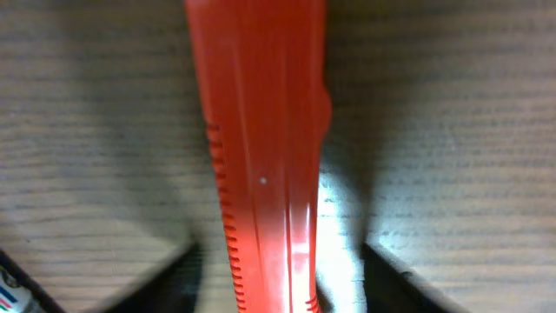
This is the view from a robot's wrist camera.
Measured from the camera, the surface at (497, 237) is 9 cm away.
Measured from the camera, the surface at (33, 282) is 11 cm away.
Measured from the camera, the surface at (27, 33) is 6 cm away.
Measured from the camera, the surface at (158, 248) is 9 cm away.
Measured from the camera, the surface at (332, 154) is 7 cm away.
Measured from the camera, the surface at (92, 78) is 6 cm away.
